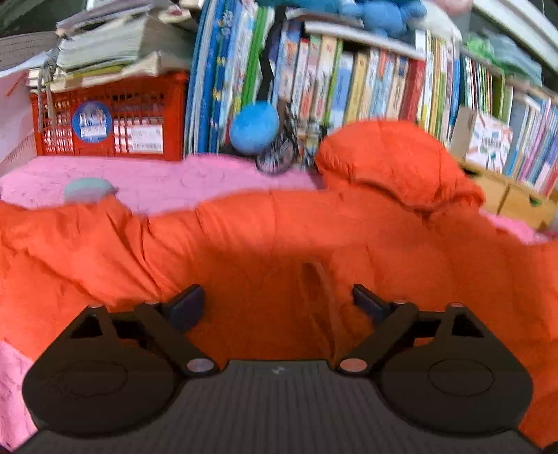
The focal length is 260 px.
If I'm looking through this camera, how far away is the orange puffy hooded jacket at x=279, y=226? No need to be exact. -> Around 175 millimetres.
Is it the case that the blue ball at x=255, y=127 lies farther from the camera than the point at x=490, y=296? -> Yes.
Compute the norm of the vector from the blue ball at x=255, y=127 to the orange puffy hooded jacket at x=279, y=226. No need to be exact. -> Around 206 millimetres.
